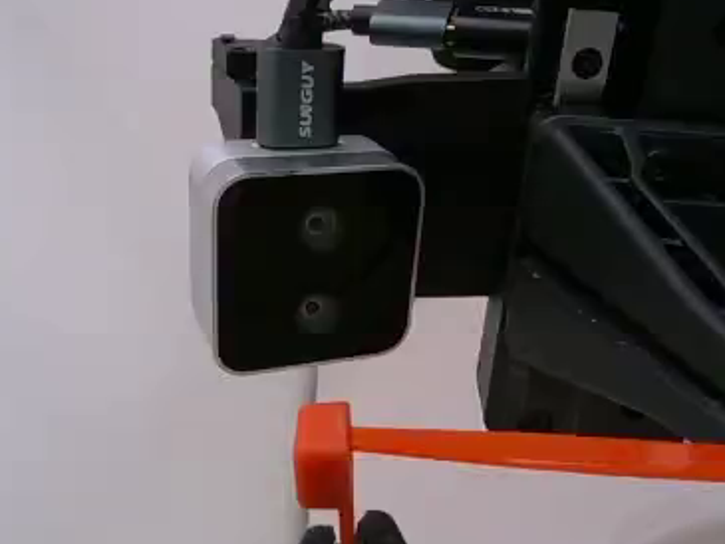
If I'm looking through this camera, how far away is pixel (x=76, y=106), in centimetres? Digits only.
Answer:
88.3
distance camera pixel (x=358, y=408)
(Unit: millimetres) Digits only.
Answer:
932
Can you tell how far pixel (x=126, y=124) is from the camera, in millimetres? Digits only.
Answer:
939
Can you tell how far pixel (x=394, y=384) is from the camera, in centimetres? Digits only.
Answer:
92.6
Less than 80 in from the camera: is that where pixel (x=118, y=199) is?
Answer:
Yes.
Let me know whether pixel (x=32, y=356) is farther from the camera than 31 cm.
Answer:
Yes.
